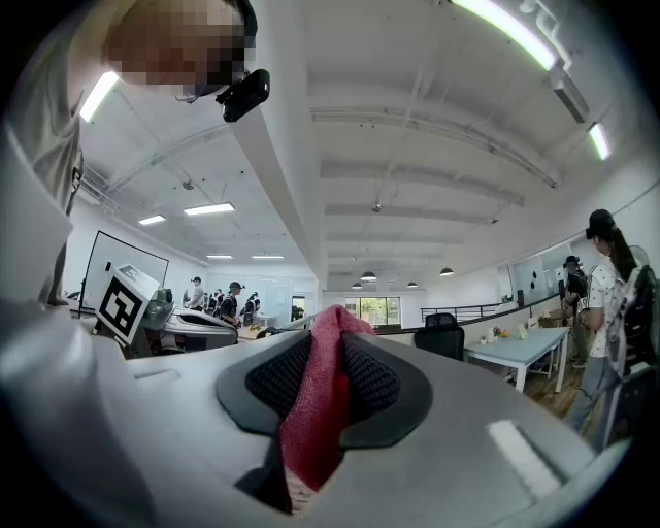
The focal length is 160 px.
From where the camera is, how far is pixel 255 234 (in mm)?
5115

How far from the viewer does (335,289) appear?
6.87 metres

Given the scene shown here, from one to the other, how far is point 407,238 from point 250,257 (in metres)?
5.97

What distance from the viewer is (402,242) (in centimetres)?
536.6

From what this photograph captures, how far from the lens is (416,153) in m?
2.21

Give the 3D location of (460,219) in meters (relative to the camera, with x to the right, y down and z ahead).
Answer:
(4.042, -1.207, 3.910)

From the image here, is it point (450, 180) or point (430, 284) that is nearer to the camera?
point (450, 180)

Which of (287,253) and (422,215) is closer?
(422,215)

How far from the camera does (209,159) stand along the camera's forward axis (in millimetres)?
2180

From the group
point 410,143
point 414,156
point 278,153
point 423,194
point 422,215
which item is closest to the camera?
point 278,153

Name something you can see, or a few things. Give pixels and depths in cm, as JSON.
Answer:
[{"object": "cloth", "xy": [321, 398], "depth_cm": 8.0}]

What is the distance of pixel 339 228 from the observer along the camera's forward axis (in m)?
4.77

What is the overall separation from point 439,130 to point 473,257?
5.20m

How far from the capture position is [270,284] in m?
5.73

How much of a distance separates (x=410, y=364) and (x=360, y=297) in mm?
6923

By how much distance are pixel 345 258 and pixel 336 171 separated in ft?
13.88

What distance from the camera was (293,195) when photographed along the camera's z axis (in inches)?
54.44

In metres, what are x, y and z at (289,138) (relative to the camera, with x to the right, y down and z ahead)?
(-0.337, -0.995, 1.088)
